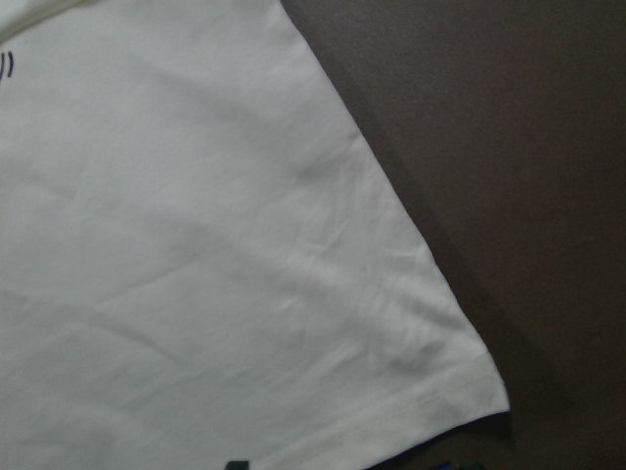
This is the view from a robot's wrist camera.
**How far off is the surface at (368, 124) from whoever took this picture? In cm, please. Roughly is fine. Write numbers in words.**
Twenty centimetres

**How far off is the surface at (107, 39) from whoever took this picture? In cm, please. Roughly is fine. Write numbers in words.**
Twenty-four centimetres

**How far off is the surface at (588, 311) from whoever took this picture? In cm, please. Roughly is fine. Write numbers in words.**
Seventeen centimetres

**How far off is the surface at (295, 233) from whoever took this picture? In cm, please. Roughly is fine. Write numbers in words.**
Twenty centimetres

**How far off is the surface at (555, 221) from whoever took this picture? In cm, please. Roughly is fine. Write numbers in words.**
Eighteen centimetres

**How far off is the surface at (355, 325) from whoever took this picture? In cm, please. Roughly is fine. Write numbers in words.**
Nineteen centimetres

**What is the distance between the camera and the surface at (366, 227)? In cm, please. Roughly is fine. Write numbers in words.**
Nineteen centimetres

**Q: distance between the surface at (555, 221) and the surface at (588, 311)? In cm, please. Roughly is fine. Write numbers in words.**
Four centimetres

